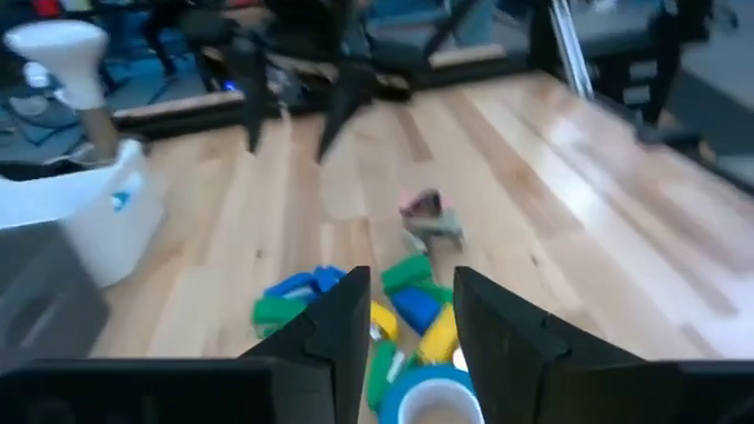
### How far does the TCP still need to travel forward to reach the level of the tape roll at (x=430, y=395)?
Close to 2.5 in.

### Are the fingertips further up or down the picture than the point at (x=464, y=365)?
In the picture, the fingertips appear further up.

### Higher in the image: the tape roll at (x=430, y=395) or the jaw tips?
In the image, the jaw tips appear higher than the tape roll at (x=430, y=395).

